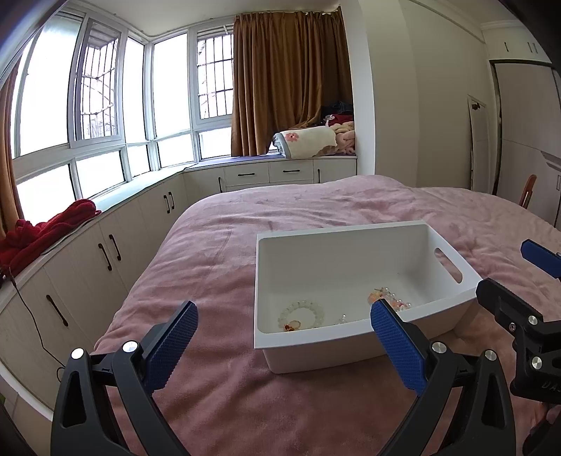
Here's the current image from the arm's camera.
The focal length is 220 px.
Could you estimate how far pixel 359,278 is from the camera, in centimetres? Roughly 34.9 centimetres
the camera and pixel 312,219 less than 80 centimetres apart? Yes
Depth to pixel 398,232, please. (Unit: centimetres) Roughly 31.5 centimetres
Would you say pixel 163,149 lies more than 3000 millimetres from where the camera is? No
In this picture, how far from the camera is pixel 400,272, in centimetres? Roughly 35.8 centimetres
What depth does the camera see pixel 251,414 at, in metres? Roughly 0.174 metres
